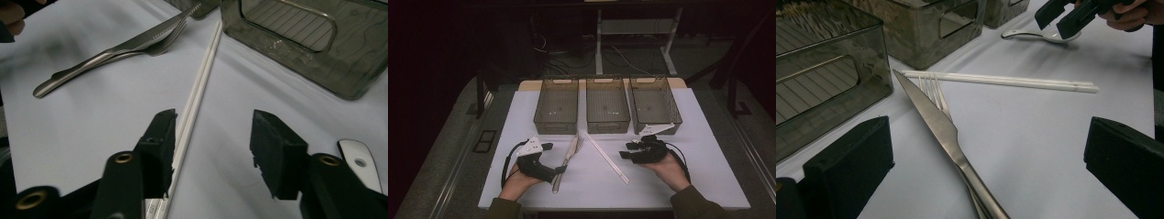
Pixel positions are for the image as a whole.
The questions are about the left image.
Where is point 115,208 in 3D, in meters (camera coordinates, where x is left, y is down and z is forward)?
(0.019, 0.024, 0.048)

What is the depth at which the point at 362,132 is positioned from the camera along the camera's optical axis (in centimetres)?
14.1

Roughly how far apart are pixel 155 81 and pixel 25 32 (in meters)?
0.308

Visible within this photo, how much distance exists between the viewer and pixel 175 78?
21.2 centimetres

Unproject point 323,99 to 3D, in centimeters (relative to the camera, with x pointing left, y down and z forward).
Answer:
(-10.5, -0.8, 16.1)

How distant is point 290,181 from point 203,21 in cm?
22.9

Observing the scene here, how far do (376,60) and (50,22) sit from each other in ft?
1.473

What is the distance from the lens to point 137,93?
214mm

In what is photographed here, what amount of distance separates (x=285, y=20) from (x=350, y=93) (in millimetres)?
113

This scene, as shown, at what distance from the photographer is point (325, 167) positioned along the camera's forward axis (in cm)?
6.3

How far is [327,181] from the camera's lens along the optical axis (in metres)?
0.057

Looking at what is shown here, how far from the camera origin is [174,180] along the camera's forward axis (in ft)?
0.505

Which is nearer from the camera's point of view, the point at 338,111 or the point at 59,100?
the point at 338,111

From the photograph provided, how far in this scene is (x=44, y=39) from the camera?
12.73 inches

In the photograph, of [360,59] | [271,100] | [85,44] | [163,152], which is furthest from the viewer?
[85,44]

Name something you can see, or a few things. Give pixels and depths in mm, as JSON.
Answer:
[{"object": "bin", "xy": [315, 50], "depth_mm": 148}]

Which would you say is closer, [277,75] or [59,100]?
[277,75]

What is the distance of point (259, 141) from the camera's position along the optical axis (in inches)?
3.59
